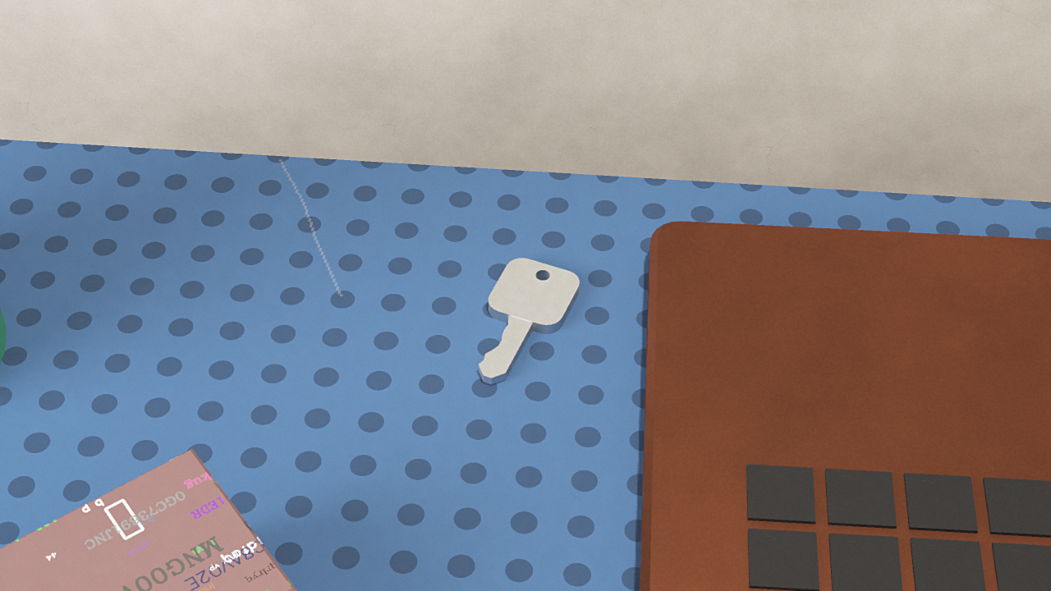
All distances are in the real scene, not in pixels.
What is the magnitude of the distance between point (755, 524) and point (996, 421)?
0.070 meters

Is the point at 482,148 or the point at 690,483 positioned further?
the point at 482,148

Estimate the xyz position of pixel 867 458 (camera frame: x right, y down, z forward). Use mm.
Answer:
(84, 40, 426)

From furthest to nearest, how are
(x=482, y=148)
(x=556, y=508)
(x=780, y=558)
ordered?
1. (x=482, y=148)
2. (x=556, y=508)
3. (x=780, y=558)

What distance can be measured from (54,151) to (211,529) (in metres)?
0.182

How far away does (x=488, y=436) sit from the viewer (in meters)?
0.446

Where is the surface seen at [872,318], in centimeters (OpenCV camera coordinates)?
(9.1, 0.6, 45.7)

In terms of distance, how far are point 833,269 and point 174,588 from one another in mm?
199

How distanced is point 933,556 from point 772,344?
0.073 m

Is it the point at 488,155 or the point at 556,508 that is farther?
the point at 488,155

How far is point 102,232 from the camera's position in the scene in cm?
49.5

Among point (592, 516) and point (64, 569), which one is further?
point (592, 516)

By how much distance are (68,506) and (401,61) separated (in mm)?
288

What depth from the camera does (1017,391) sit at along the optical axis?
44.0 centimetres

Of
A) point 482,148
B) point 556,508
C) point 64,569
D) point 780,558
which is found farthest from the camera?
point 482,148

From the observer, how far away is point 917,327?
0.455 metres

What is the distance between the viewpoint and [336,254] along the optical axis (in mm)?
490

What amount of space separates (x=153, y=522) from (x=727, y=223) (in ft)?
0.601

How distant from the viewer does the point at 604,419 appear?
0.450 meters

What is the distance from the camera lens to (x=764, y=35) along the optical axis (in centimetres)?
64.8

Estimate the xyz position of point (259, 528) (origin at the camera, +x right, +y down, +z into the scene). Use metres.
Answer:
(-0.065, 0.057, 0.426)

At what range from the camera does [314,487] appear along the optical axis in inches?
17.12

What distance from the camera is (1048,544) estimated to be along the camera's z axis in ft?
1.340
